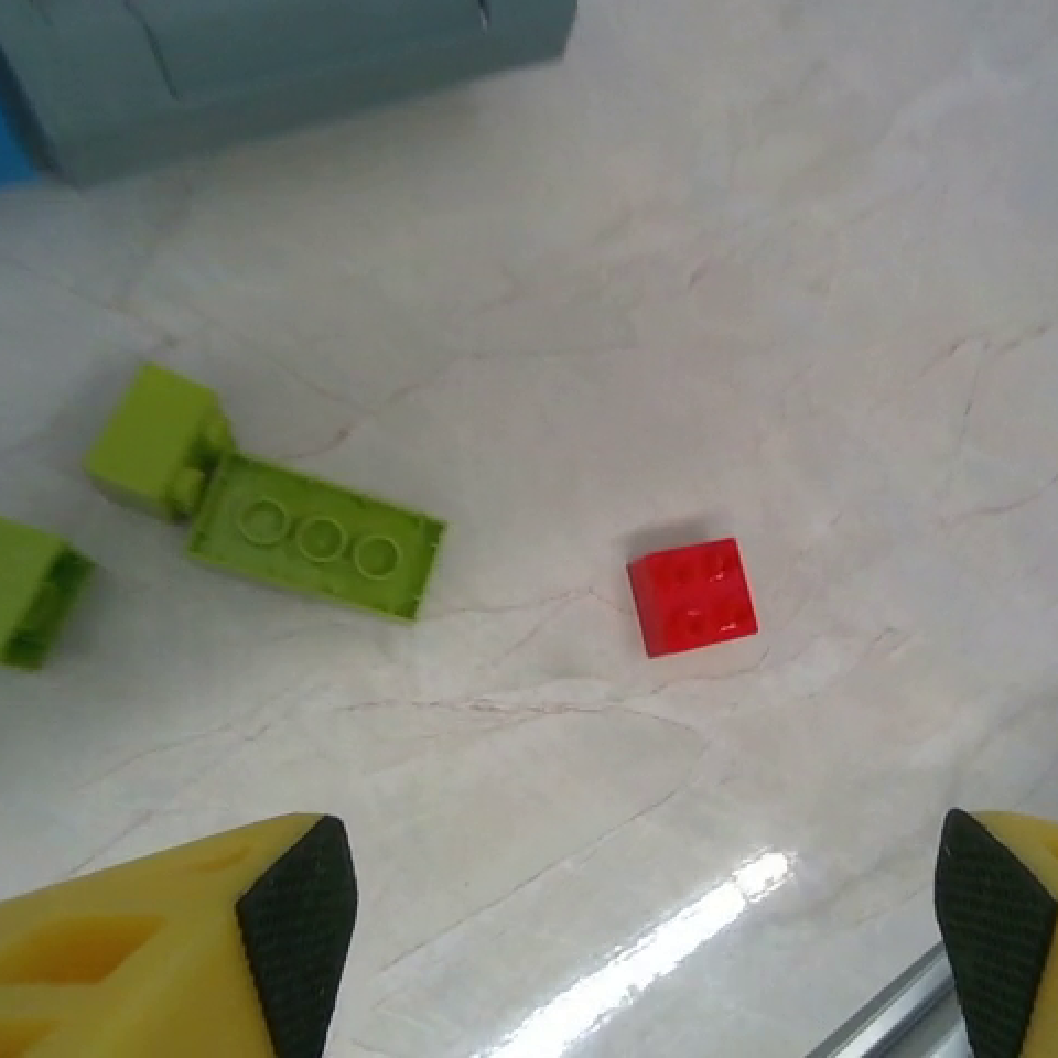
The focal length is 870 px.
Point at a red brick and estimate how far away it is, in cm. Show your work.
Location: (693, 596)
Edge pixels: (635, 609), (747, 584)
Span in the image = sqrt((747 - 635)^2 + (609 - 584)^2) = 115 px
Physical span: about 3.6 cm
Depth = focal length * physical span / span in the image = 870 * 3.6 / 115 = 27.2 cm
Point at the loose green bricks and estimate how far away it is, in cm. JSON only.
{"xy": [314, 534], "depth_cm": 24.1}
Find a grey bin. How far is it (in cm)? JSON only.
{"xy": [274, 67], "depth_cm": 22.5}
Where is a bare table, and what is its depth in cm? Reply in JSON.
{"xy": [935, 287], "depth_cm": 35.3}
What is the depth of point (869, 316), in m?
0.338
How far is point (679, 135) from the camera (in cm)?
32.5
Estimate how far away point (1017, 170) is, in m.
0.384
